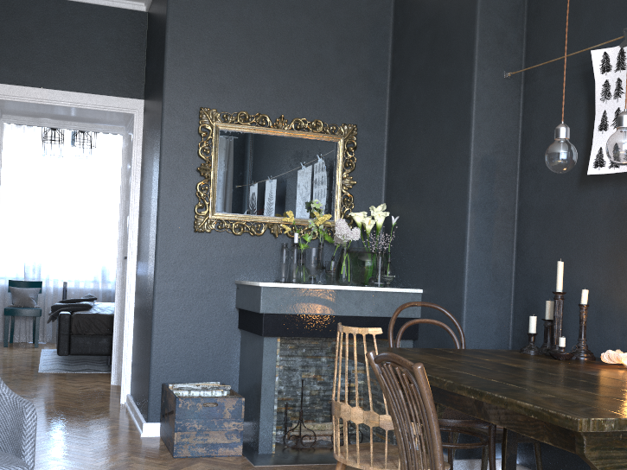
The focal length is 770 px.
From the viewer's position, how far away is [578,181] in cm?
374

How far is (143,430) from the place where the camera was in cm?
457

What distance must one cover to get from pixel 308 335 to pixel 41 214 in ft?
21.3

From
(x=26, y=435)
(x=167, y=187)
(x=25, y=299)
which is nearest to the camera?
(x=26, y=435)

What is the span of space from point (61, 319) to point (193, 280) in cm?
299

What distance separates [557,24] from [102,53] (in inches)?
130

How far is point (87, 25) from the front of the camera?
5.68 metres

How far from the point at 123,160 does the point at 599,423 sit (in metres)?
5.53

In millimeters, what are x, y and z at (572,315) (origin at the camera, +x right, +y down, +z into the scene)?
(1246, 390, 3696)

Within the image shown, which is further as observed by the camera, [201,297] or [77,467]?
[201,297]

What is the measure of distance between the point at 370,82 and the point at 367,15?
438mm

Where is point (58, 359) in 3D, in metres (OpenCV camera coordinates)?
(-2.72, 1.33, 8.05)

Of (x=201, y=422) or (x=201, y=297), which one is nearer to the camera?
(x=201, y=422)

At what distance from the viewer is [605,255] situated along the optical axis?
3512mm

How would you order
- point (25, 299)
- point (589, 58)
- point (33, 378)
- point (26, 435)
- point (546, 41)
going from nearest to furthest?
point (26, 435)
point (589, 58)
point (546, 41)
point (33, 378)
point (25, 299)

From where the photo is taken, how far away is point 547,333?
340 centimetres

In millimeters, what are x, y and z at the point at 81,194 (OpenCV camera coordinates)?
(-3013, -521, 9947)

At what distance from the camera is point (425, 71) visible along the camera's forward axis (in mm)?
4702

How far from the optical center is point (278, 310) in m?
4.26

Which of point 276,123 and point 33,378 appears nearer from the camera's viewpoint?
point 276,123

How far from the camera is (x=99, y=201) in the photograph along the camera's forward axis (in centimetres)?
1002

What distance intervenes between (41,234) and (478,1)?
23.6ft

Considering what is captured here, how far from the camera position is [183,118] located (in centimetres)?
474
